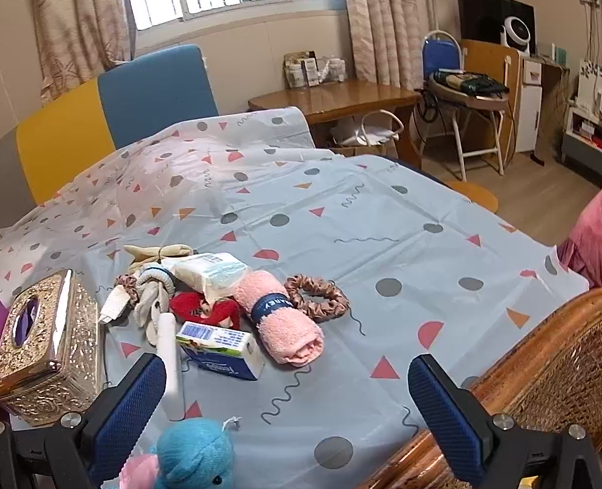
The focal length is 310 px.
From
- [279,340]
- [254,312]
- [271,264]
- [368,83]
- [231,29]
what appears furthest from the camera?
[368,83]

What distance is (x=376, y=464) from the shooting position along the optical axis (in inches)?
7.58

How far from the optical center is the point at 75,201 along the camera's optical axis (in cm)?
77.9

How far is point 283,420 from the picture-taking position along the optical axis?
0.238 metres

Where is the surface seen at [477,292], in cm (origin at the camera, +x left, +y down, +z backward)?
(-21.1, 5.3, -31.6)

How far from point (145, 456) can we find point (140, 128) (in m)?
1.008

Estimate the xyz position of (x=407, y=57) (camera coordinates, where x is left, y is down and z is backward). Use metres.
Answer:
(-0.518, -0.905, -1.212)

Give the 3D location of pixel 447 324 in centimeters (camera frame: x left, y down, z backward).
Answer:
(-15.8, 8.2, -29.2)

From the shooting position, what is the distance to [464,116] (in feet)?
5.244

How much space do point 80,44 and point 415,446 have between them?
4.618 feet

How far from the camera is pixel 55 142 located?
77.8 cm

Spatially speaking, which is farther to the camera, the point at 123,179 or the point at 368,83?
the point at 368,83

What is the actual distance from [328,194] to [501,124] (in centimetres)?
165.1

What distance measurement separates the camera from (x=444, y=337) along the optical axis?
0.280 metres

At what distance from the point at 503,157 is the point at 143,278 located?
2.022 meters

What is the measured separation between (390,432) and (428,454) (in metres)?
0.116

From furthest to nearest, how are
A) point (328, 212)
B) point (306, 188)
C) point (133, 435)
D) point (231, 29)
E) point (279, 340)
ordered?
point (231, 29) → point (306, 188) → point (328, 212) → point (279, 340) → point (133, 435)

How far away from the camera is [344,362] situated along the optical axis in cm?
27.9

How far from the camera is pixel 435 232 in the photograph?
411mm

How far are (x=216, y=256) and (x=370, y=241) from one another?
0.210 metres

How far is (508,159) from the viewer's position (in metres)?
1.582

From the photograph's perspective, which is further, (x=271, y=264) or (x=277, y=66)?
(x=277, y=66)
